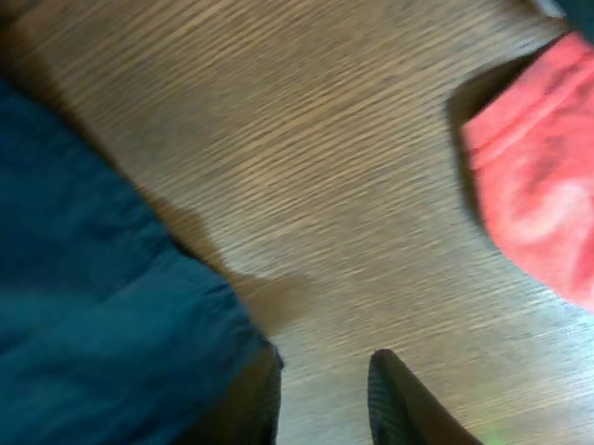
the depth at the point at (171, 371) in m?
0.197m

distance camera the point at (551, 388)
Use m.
0.177m

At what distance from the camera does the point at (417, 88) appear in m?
0.129m

